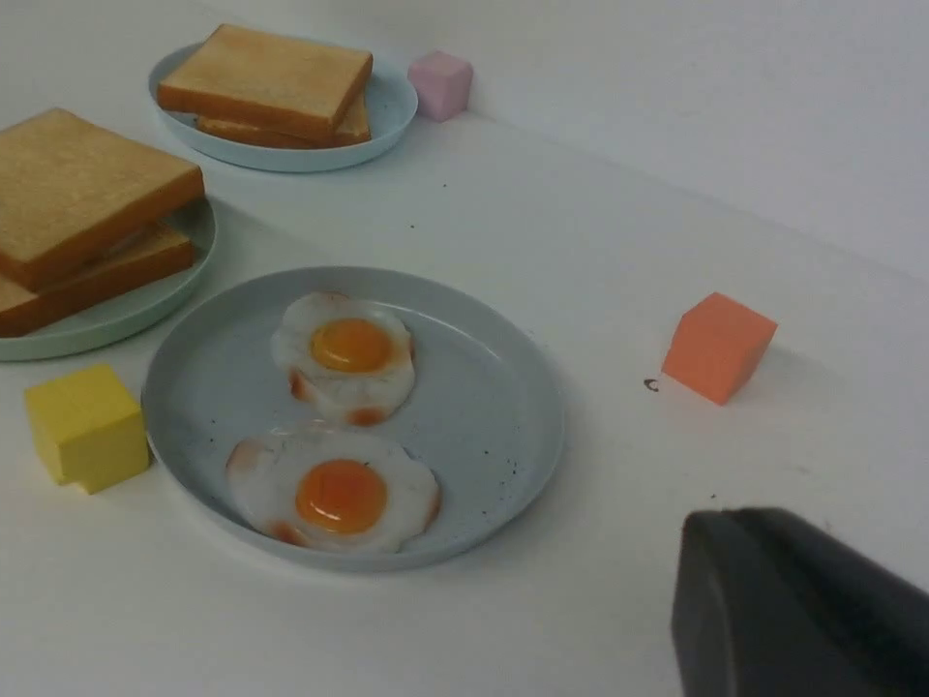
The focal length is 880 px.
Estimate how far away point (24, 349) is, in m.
0.398
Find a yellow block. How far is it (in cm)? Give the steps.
Position in the image: (86, 419)
Opposite edges: (68, 375), (108, 486)
Apparent span = √((108 − 68)² + (486 − 375)²) = 118 px
Actual span ≈ 4.8 cm
Distance = focal length × actual span ÷ apparent span = 880 × 4.8 ÷ 118 = 35.8 cm
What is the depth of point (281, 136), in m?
0.565
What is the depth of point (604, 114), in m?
0.609
